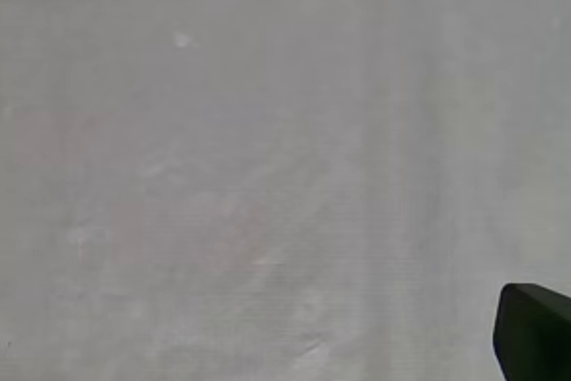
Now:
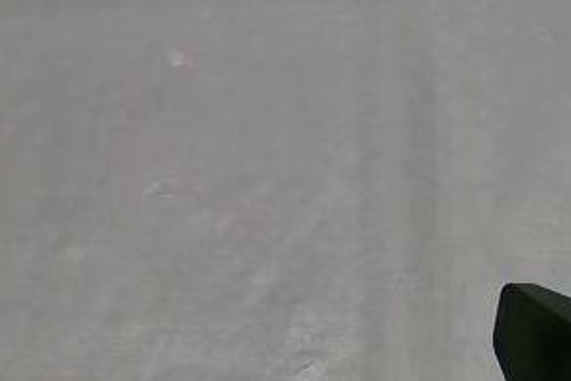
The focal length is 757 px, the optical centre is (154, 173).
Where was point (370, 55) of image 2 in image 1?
[377, 37]
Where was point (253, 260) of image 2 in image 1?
[257, 243]
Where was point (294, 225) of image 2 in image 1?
[299, 207]
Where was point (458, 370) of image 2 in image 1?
[462, 353]
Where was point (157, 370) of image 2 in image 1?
[161, 352]
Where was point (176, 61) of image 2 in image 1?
[181, 42]
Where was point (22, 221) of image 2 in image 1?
[26, 203]
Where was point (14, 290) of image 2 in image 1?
[18, 271]
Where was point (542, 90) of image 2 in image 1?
[550, 73]
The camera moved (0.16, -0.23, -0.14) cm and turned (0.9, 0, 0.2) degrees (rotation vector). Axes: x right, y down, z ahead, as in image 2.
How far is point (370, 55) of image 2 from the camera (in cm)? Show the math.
Same point in image 1: (377, 37)
Lens distortion: small
Corrected for the turn = (377, 37) rotated by (-0.9, 0, -0.2) degrees = (376, 48)
Parallax in y = 48 − 55 = -7 px, too small to triangulate
Depth by eye ≈ 28.3 cm
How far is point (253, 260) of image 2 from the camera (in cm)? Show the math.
Same point in image 1: (257, 243)
Lens distortion: small
Corrected for the turn = (257, 243) rotated by (-0.9, 0, -0.2) degrees = (257, 255)
Parallax in y = 255 − 260 = -5 px, too small to triangulate
Depth by eye ≈ 28.2 cm
